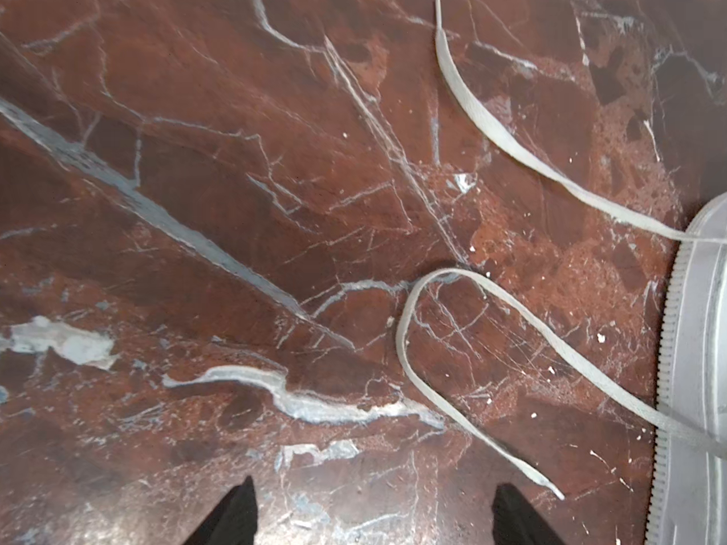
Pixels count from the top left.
> If a perception system reported the sole @ 681,533's side relative to the gripper in the camera view without error, which side would it report, left or right?
right
> Want the sole @ 681,533 farther from the image centre? Push it from which side, left or right?
left
